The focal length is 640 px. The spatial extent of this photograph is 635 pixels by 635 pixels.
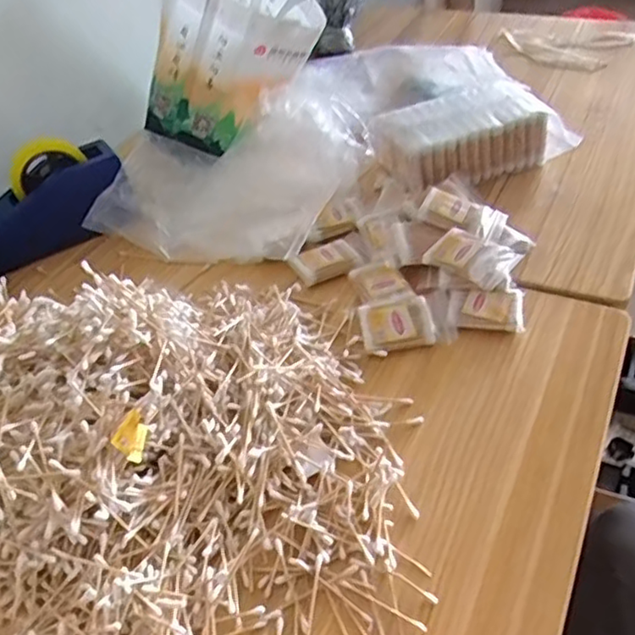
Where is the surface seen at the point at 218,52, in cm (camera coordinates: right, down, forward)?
(-12.9, -34.2, 83.0)

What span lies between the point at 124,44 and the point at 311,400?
720 millimetres

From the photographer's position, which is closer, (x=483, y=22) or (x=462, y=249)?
(x=462, y=249)

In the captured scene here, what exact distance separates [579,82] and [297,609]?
36.64 inches

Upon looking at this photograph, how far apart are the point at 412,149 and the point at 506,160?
0.143 metres

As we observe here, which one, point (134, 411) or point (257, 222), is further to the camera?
point (257, 222)

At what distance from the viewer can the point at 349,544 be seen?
1.655 ft

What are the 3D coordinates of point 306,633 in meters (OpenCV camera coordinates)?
(-0.008, 0.228, 0.464)

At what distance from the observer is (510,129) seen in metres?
0.823

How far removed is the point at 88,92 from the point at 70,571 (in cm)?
71.7

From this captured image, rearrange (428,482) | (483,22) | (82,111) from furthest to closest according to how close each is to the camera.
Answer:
(483,22)
(82,111)
(428,482)

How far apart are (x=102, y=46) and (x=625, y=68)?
84.4 centimetres

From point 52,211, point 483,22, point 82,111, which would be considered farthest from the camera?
point 483,22

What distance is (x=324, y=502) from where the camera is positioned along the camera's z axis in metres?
0.533

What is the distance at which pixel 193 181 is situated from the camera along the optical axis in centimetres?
87.5

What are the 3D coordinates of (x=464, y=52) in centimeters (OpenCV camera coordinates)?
(25.6, -46.1, 112.0)

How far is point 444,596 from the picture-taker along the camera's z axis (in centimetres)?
47.4

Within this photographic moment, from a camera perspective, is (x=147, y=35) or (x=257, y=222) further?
(x=147, y=35)

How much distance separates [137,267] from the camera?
82.4 centimetres

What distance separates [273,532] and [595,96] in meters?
0.854

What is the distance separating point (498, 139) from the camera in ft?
2.707

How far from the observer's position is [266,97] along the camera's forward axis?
0.886 m

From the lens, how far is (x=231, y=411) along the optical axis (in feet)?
1.874
